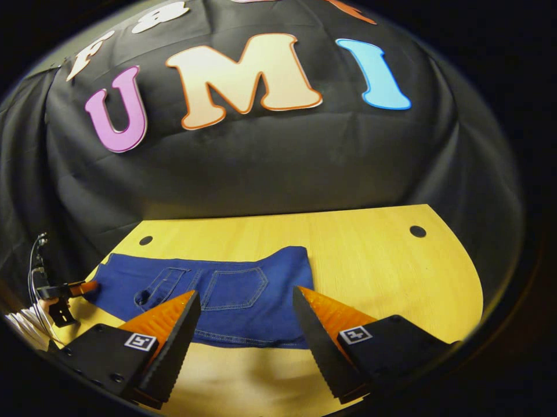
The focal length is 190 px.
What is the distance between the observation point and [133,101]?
1.133 ft

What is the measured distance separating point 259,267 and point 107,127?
2.354ft

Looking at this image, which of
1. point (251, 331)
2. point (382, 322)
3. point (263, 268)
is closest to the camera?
point (382, 322)

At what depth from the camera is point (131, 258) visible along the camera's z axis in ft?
1.35

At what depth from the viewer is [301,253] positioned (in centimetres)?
39.8

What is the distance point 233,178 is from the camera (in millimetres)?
548

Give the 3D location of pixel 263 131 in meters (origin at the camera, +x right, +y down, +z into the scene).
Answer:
(-0.033, -0.236, 0.467)

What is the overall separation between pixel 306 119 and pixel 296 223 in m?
0.35

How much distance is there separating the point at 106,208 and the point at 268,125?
782mm

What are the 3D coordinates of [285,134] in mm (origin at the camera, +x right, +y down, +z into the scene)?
(27, -227, 472)

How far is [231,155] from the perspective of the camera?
0.50m

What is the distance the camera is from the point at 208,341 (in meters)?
0.23

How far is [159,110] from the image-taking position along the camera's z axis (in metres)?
0.40

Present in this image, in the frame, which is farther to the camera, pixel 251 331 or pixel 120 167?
pixel 120 167

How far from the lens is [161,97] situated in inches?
14.70

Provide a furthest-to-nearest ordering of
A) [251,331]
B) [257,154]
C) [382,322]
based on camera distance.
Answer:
[257,154] > [251,331] > [382,322]

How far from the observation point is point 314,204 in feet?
1.97

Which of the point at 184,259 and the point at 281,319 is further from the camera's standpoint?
the point at 184,259

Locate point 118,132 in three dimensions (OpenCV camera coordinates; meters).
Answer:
(-0.513, -0.303, 0.400)

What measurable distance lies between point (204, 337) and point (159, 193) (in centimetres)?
55.9

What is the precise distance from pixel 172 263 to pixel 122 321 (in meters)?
0.23

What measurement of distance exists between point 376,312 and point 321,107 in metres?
0.56

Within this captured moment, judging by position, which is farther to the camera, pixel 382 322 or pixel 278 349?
pixel 278 349
